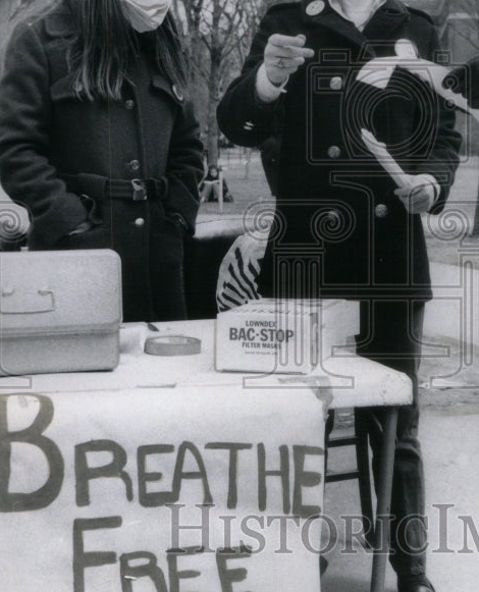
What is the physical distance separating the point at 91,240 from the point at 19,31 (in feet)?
1.88

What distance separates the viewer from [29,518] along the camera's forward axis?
2.37 meters

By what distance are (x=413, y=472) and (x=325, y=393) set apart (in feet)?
1.85

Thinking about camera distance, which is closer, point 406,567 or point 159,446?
point 159,446

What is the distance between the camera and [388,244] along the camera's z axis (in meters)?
2.69

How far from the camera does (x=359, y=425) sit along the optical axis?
9.33 feet

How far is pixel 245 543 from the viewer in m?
2.46

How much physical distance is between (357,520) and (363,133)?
3.54ft

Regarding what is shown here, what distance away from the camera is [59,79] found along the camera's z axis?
8.60 ft

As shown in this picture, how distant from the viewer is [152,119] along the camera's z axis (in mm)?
2682

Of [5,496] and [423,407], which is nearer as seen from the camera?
[5,496]

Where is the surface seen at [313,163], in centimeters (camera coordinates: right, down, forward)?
(20, -35, 265)

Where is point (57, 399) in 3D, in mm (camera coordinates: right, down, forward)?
(-413, 235, 2337)

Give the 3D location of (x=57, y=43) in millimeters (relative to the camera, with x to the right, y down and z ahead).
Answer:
(-475, -660, 2615)

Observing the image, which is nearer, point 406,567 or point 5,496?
point 5,496

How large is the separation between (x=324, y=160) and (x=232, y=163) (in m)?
0.25

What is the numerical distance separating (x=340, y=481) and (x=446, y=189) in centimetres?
86

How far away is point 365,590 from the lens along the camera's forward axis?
2854mm

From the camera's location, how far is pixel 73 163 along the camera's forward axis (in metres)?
2.65

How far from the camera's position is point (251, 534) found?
2.46 meters

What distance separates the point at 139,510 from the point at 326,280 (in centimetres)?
78
